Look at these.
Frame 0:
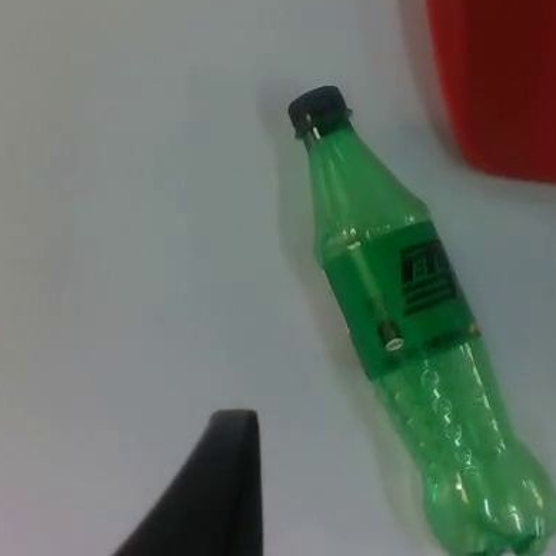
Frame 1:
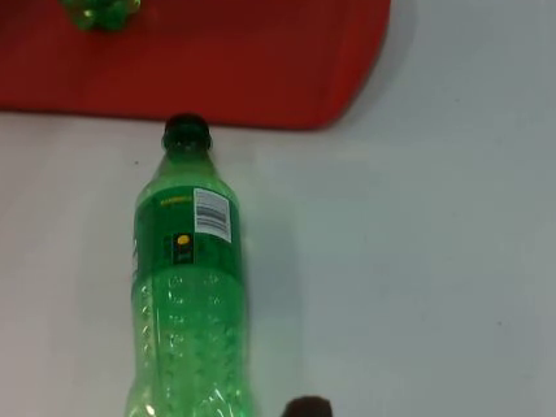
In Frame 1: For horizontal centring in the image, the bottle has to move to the right.
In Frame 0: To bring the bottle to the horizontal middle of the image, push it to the left.
